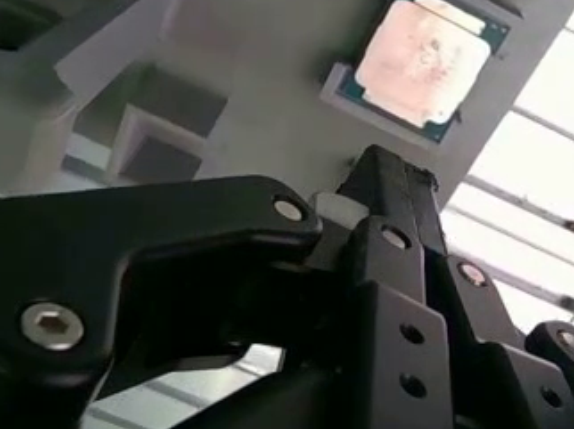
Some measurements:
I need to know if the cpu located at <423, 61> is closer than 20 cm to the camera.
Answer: no
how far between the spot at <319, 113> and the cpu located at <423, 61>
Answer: 5 cm
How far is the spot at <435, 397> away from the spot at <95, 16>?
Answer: 17 cm
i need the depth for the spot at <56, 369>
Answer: 7 cm
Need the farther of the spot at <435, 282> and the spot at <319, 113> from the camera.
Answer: the spot at <319, 113>
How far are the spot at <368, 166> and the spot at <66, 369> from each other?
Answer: 10 cm
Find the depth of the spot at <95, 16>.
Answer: 22 cm
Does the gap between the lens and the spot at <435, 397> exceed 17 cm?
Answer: no
